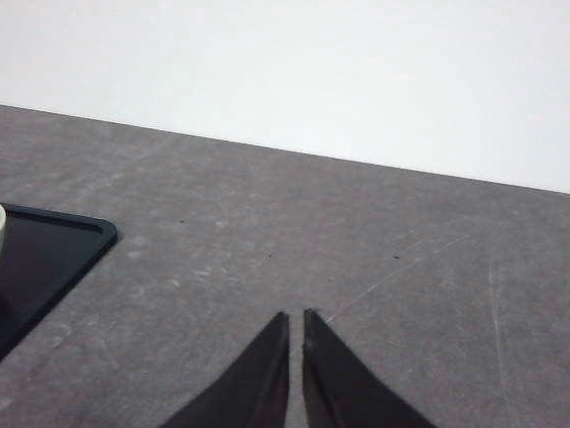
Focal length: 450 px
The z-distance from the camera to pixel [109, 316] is 34 centimeters.
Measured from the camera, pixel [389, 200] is 59 centimeters away.
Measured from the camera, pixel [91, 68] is 72 centimeters away.
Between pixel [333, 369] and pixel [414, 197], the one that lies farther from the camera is pixel [414, 197].
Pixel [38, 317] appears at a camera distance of 32 centimeters.
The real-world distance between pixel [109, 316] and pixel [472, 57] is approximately 56 centimeters.
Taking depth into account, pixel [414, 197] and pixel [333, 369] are 55 centimeters apart.
